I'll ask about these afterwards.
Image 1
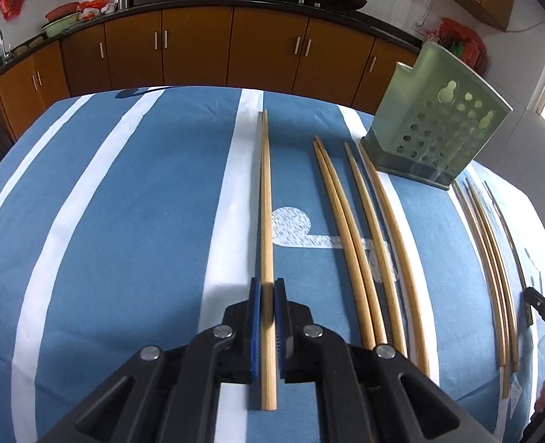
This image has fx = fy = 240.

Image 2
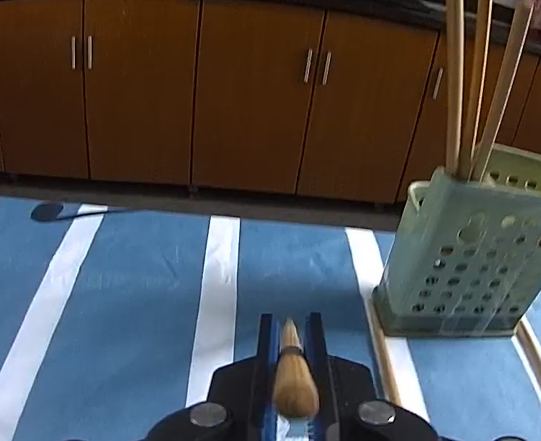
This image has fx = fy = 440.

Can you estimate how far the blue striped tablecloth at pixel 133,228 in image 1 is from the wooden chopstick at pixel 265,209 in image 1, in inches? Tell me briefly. 3.6 inches or so.
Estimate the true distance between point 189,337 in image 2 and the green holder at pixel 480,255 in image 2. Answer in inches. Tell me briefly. Around 8.4 inches.
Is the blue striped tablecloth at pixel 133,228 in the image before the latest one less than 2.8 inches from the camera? No
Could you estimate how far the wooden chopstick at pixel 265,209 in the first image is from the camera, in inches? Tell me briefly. Depth: 6.2 inches.
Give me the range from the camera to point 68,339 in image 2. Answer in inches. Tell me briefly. Somewhere near 11.3 inches.
